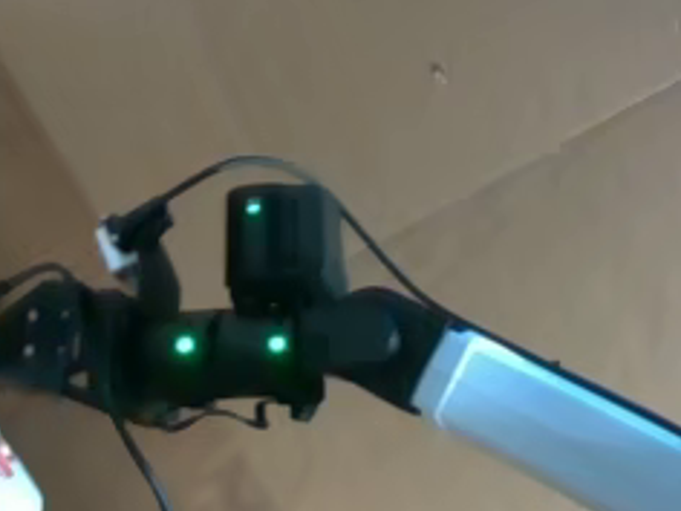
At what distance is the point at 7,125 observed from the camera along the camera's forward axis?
86.4cm

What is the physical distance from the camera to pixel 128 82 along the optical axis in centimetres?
90.5

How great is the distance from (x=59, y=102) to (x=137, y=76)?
0.270 ft

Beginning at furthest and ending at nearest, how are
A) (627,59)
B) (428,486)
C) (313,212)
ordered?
(428,486)
(627,59)
(313,212)

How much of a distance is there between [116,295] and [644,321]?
536mm

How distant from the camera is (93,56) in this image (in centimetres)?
90.3

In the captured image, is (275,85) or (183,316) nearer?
(183,316)

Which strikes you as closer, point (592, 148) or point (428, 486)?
point (592, 148)

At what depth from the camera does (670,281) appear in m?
0.881

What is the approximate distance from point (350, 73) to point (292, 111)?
0.065 m

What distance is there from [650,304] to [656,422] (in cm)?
43.4

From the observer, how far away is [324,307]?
52.9 cm

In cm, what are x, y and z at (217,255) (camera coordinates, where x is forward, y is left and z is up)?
(93.5, 12.0, -0.1)

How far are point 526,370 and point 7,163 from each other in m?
0.528

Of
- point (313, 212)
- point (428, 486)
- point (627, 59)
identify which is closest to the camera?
point (313, 212)

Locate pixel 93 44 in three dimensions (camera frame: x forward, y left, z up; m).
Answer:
(0.900, 0.230, 0.197)

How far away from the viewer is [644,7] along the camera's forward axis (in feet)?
2.738

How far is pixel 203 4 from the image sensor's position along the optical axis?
87.8 cm

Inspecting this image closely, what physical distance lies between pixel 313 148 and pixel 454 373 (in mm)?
439

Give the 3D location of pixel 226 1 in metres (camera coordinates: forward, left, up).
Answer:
(0.875, 0.103, 0.232)

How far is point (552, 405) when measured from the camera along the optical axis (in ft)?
1.592

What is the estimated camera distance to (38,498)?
580 mm
